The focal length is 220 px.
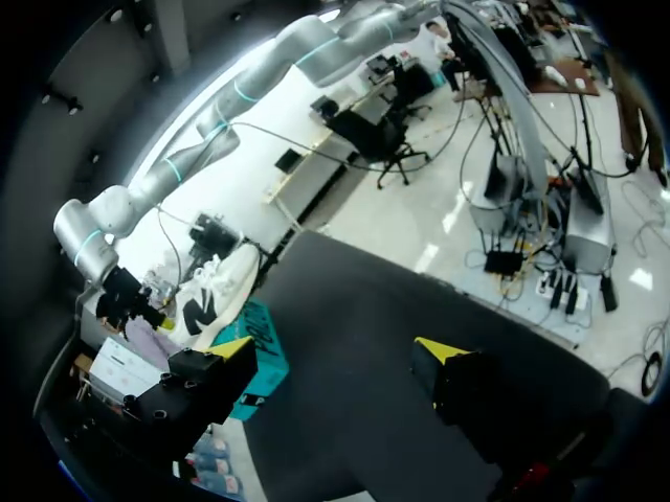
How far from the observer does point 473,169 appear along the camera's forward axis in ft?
4.842

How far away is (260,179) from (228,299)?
2.981m

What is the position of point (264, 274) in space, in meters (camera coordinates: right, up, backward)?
(-1.096, -0.276, -3.278)

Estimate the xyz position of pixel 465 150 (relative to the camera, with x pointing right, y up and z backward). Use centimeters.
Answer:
(123.4, 101.5, -166.5)

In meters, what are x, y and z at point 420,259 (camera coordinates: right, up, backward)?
(0.587, -0.023, -1.458)

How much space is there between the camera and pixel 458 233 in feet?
4.311

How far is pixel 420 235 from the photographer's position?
1579 millimetres

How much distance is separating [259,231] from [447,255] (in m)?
2.617

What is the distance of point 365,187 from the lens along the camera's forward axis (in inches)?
103.75

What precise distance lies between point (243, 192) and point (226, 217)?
418 millimetres

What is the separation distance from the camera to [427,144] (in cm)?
214.5

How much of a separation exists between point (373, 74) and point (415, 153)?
8.664 feet

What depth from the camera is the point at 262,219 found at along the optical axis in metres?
3.092

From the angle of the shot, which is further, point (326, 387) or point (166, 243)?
point (166, 243)

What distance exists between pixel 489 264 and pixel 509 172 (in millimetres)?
500

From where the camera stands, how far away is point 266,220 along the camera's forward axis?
122.94 inches

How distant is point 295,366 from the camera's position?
0.548m

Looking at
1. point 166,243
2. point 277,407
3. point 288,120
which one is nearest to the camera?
point 277,407

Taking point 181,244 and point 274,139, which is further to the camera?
point 274,139

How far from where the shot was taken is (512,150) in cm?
117.5

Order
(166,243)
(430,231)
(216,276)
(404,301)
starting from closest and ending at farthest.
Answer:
(216,276)
(404,301)
(430,231)
(166,243)

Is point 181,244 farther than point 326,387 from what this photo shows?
Yes

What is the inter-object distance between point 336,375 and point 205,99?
347.1cm
